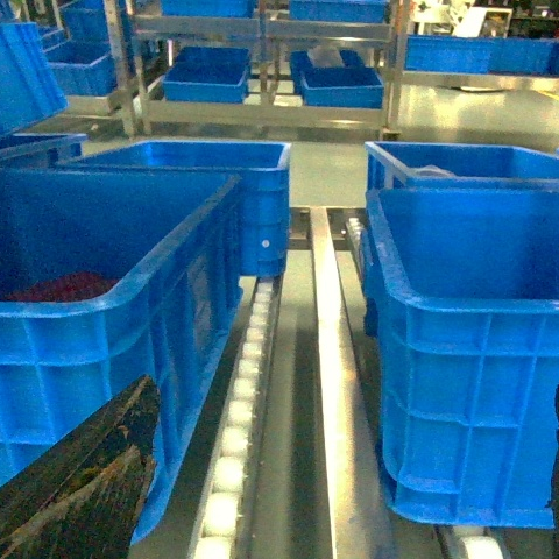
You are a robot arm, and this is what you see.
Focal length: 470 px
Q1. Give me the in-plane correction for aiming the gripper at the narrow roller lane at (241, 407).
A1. 79 mm left; 248 mm down

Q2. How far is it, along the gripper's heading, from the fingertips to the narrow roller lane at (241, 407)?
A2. approximately 248 mm

